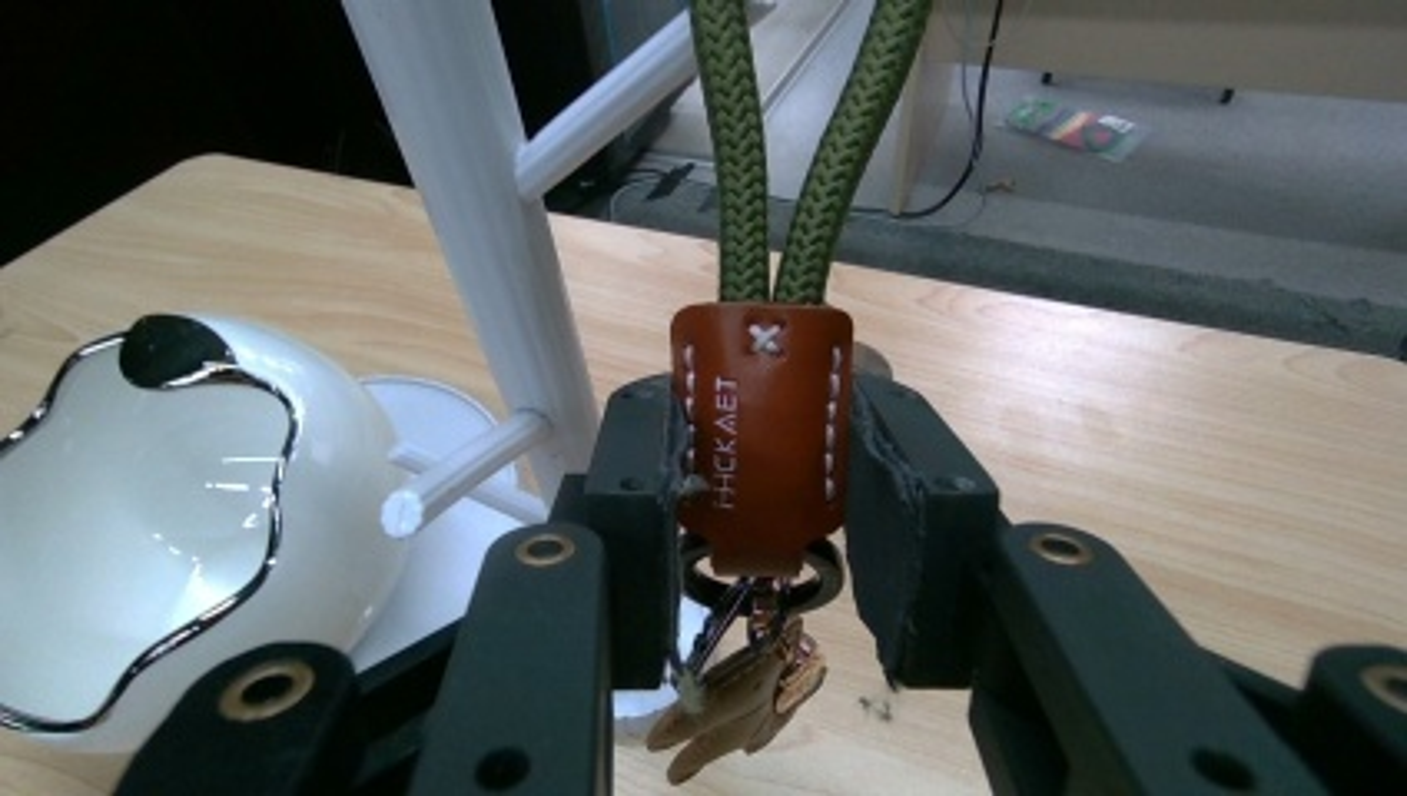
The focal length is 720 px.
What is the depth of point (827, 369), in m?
0.088
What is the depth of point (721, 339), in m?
0.087
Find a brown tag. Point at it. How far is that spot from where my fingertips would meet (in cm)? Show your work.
Where the fingertips would meet: pixel (758, 439), depth ≈ 11.2 cm
Brown tag: pixel (758, 353), depth ≈ 8.6 cm
Forward = object depth − fingertip depth = 8.6 − 11.2 = -2.6 cm
Right of the fingertips ≈ -0.2 cm
Down from the fingertips ≈ -1.2 cm
Distance = √(forward² + right² + down²) = √((-2.6)² + (-0.2)² + (-1.2)²) = 2.9 cm
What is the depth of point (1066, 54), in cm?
119.8
